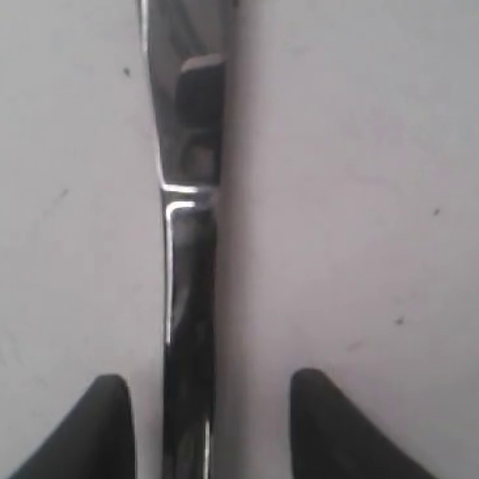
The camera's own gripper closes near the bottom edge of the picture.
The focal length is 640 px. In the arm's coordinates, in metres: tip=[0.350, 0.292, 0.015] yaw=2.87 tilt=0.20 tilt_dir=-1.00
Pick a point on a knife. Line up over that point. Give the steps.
Knife: pixel (189, 262)
Where the gripper would land: (197, 446)
Offset right in the picture ≈ -0.004 m
Offset up in the picture ≈ 0.035 m
Picture right, in the arm's axes = (cos(yaw), sin(yaw)) = (cos(2.87), sin(2.87)) = (-0.963, 0.268)
Picture up, in the arm's axes = (-sin(yaw), cos(yaw)) = (-0.268, -0.963)
Move = offset right × picture right + offset up × picture up = -0.004 × (-0.963, 0.268) + 0.035 × (-0.268, -0.963) = (-0.006, -0.035) m
Goal = tip + move = (0.350, 0.292) + (-0.006, -0.035) = (0.344, 0.257) m
Length of the move = √((-0.006)² + (-0.035)²) = 0.036 m
Lined up before the move (within 0.02 m)? 0.036 ≥ 0.02, so no
